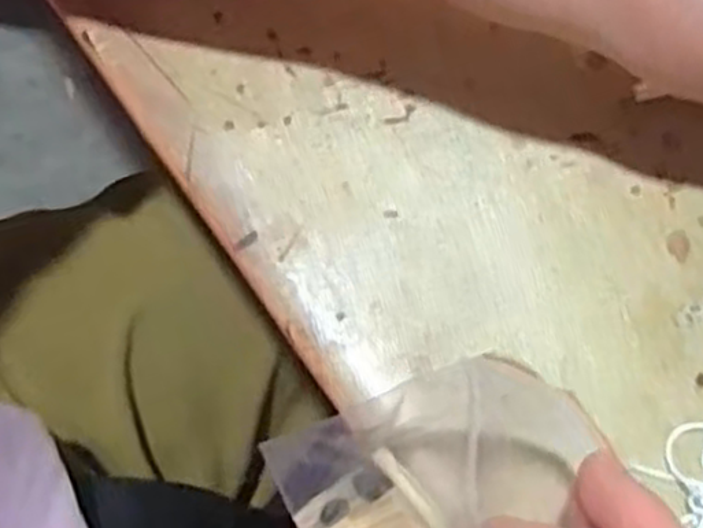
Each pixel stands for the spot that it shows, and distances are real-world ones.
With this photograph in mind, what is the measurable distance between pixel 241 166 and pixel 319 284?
0.047m

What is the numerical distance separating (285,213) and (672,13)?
0.449ft

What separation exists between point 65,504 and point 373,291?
6.34 inches

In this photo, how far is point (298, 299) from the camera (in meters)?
0.311

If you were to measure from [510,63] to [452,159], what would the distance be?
4.0cm

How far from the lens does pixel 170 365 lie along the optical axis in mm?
447

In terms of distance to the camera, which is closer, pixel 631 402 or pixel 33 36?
pixel 631 402

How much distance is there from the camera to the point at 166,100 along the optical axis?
33.1cm

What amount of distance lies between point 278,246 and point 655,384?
12.7cm

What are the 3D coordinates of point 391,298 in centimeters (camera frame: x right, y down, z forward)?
(1.3, 1.1, 31.0)

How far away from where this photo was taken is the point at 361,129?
0.324 meters

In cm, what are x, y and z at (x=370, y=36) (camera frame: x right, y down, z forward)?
(0.7, -7.8, 33.0)

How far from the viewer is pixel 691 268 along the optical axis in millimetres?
305

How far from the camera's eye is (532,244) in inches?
12.24

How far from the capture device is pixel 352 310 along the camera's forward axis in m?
0.309

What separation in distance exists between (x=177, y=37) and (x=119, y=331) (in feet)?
0.517

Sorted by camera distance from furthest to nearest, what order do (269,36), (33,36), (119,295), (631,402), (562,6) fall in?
(33,36), (119,295), (269,36), (631,402), (562,6)

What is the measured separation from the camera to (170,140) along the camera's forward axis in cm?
32.7

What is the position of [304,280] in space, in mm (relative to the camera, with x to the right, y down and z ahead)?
(-15, 5, 312)

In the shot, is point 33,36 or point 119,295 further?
point 33,36

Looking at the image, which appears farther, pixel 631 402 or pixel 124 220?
pixel 124 220

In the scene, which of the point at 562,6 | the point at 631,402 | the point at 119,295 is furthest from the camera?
the point at 119,295

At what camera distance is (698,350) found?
0.984 feet
